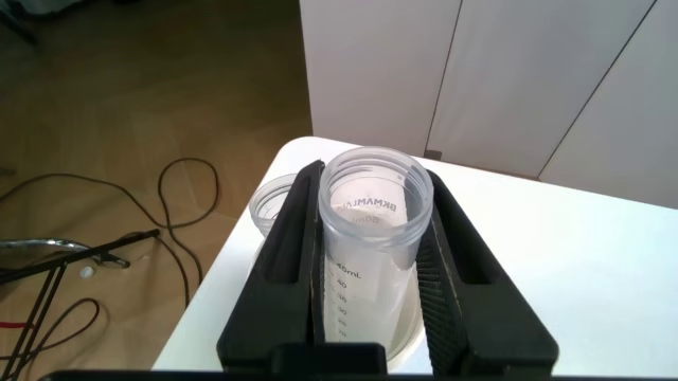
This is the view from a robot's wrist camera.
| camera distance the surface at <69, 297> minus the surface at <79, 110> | -22.0 inches |
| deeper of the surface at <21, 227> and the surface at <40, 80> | the surface at <40, 80> |
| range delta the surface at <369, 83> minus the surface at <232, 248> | 29.4 inches |
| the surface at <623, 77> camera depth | 32.8 inches |
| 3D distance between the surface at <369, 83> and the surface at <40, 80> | 69.5 inches |
